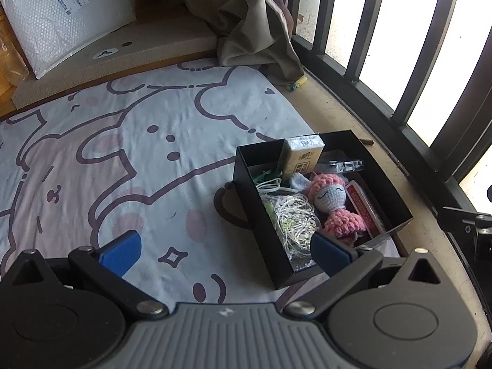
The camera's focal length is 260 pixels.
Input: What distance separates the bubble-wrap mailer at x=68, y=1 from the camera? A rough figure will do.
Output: About 48 centimeters
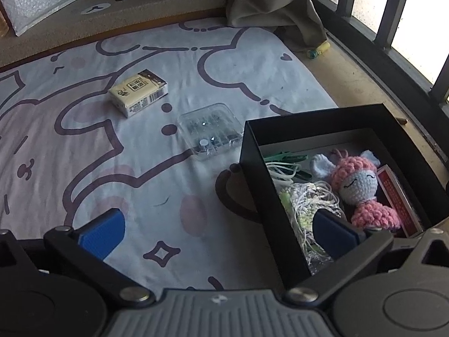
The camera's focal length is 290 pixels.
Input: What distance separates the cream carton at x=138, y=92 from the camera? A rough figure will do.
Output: About 39 centimeters
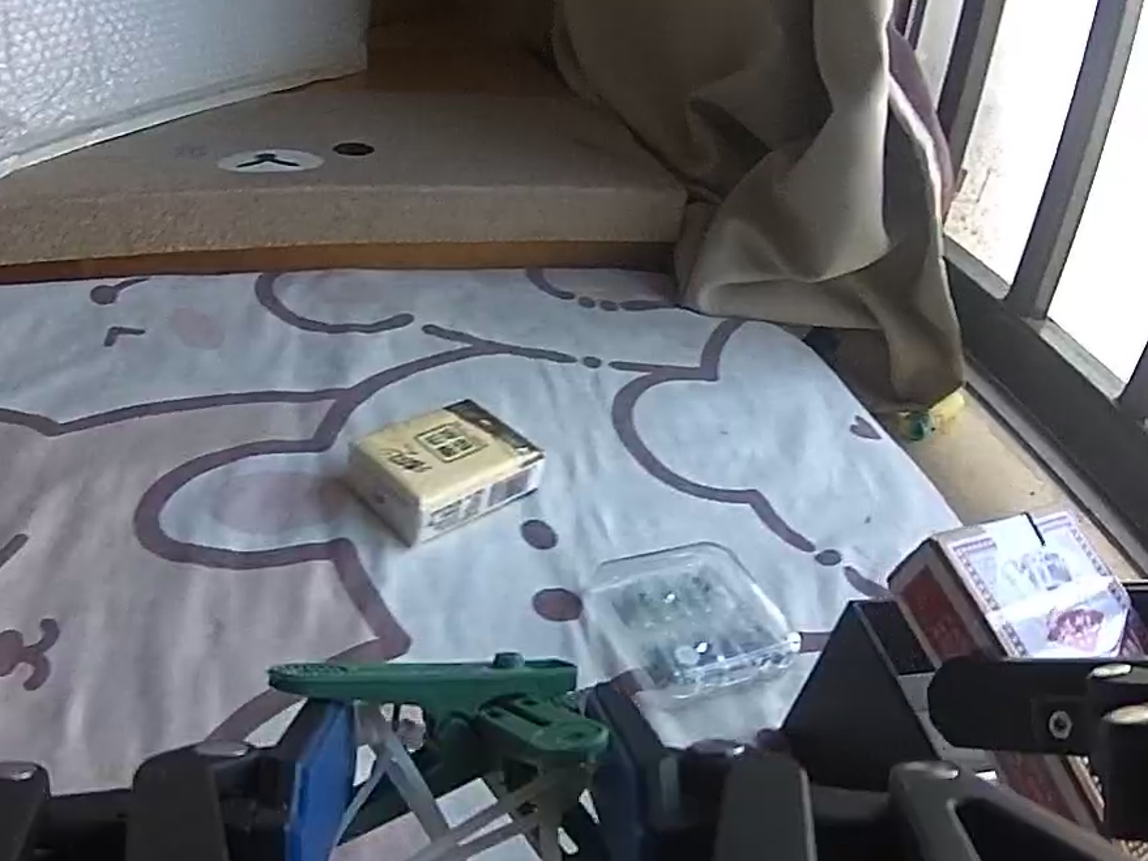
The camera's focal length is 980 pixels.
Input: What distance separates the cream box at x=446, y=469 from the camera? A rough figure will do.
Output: About 42 centimeters
